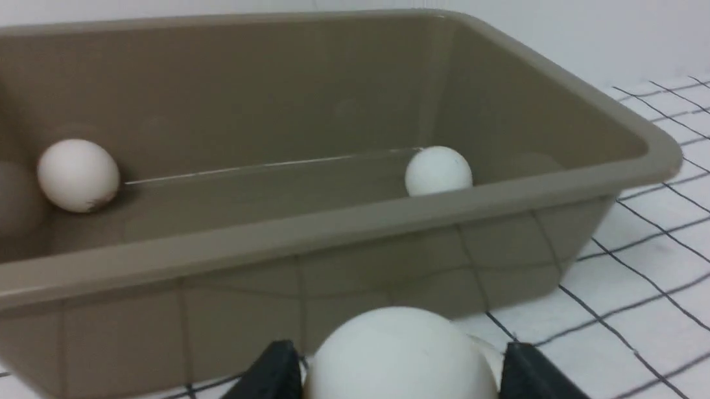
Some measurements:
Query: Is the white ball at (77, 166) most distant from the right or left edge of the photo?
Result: Right
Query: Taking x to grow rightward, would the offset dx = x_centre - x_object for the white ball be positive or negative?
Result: Positive
